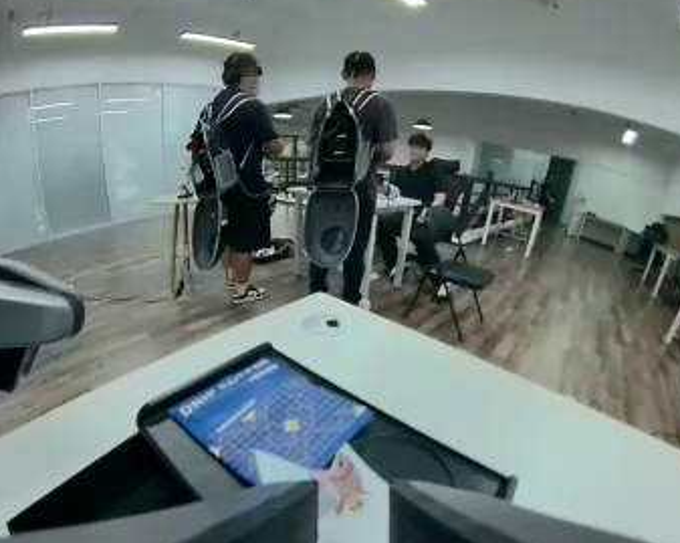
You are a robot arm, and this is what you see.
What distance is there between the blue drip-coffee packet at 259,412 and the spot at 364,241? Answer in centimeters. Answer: 171.7 centimeters
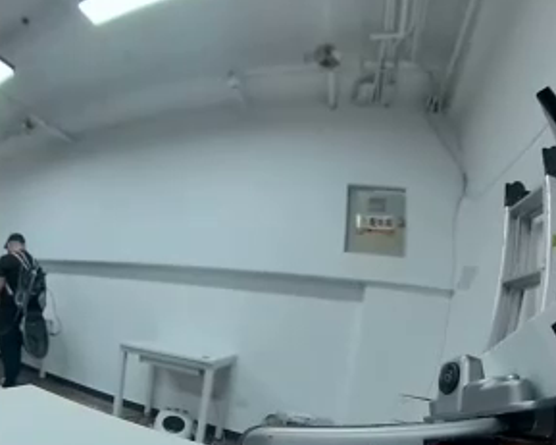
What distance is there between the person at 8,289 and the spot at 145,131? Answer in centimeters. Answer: 211.2 centimeters
